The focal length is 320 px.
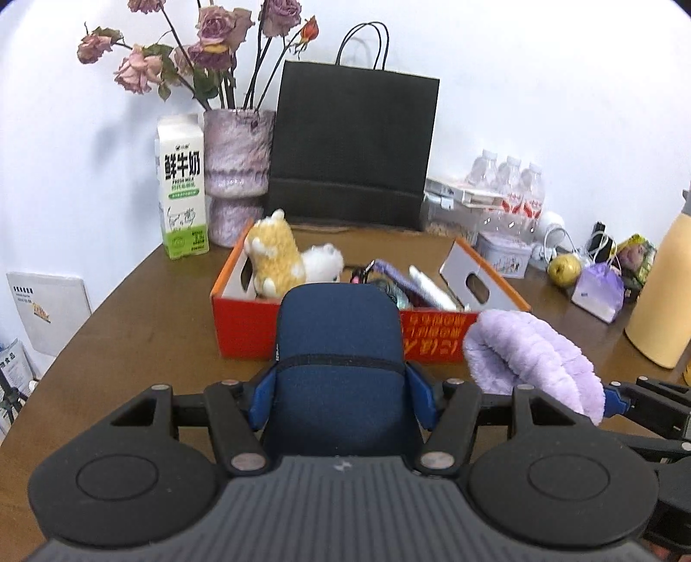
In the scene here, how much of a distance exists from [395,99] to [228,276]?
0.367 metres

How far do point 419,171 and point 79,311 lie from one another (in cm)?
94.7

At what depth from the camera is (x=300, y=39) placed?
0.996 feet

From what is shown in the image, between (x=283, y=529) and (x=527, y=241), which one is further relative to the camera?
(x=527, y=241)

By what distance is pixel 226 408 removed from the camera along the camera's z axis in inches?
3.24

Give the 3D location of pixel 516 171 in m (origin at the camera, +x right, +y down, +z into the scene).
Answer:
(0.360, -0.243, 0.576)

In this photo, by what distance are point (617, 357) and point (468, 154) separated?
47.8 centimetres

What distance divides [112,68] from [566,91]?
101.5cm

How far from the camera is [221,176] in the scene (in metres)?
0.465

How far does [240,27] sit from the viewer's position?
0.996ft

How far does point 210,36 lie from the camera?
29.4 centimetres

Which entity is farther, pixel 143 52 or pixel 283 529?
pixel 143 52

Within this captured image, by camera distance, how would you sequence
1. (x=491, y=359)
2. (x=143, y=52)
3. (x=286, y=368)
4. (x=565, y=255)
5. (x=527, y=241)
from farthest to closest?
(x=527, y=241) > (x=565, y=255) > (x=143, y=52) > (x=491, y=359) > (x=286, y=368)

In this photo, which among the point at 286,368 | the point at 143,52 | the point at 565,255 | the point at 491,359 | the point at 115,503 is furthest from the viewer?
the point at 565,255

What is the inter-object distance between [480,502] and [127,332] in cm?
38.1

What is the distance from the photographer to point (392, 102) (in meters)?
0.440

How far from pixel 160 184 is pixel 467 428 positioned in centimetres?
50.4

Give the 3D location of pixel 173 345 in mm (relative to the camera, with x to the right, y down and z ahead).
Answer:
(-181, 61, 304)

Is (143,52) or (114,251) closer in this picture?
(143,52)

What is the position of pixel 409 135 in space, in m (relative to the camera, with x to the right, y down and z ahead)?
(0.102, -0.241, 0.463)

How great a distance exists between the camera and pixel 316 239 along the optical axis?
48.0 cm

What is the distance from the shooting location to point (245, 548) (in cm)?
3.5

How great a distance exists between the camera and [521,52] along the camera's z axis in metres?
0.470
